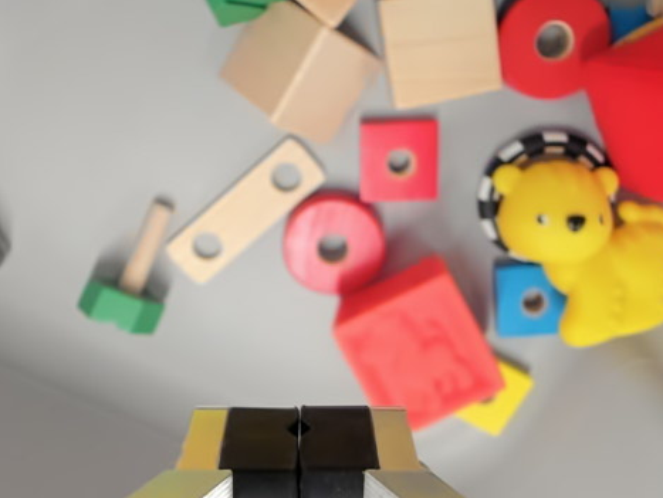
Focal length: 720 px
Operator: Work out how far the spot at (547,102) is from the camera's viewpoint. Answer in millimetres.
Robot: 321
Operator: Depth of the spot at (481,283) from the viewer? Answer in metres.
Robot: 0.347
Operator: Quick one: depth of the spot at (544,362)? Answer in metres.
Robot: 0.360
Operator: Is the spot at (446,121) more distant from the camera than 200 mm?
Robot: yes
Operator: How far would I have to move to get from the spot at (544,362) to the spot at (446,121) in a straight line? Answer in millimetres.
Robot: 132
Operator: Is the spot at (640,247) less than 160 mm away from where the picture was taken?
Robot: no
